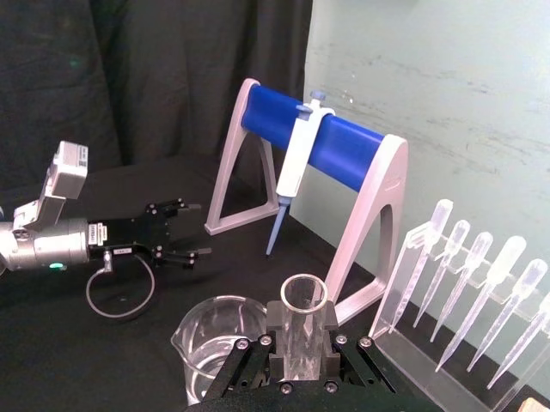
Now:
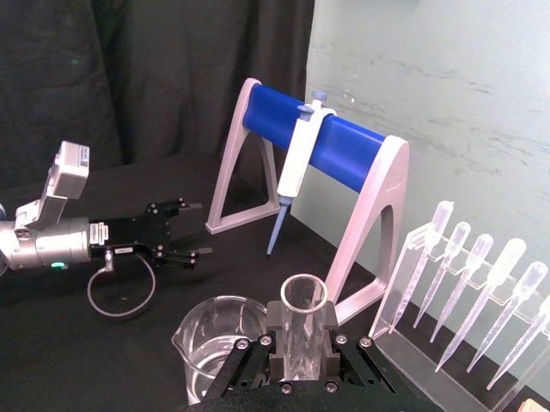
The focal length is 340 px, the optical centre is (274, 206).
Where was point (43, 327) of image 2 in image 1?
[41, 328]
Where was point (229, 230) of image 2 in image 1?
[228, 231]
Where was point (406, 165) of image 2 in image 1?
[405, 164]
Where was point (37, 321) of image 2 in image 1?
[35, 322]
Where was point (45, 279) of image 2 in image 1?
[44, 280]
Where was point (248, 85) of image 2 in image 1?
[247, 85]
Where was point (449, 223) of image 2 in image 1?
[448, 222]
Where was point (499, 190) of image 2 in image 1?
[498, 190]
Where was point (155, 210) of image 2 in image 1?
[153, 211]
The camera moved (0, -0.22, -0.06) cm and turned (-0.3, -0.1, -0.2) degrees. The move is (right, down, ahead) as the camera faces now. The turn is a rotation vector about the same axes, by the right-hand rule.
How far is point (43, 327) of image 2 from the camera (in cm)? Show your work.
Same point in image 1: (41, 328)
Lens distortion: small
Without the rotation = (41, 328) rotated by (0.3, 0.1, 0.2) degrees = (42, 325)
Parallax in y = 325 - 327 = -2 px, too small to triangulate
Estimated depth ≈ 43.8 cm
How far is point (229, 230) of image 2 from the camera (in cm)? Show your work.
Same point in image 1: (228, 231)
Lens distortion: small
Without the rotation = (228, 231) rotated by (0.3, 0.1, 0.2) degrees = (229, 229)
Parallax in y = 229 - 230 = -1 px, too small to triangulate
Estimated depth ≈ 65.5 cm
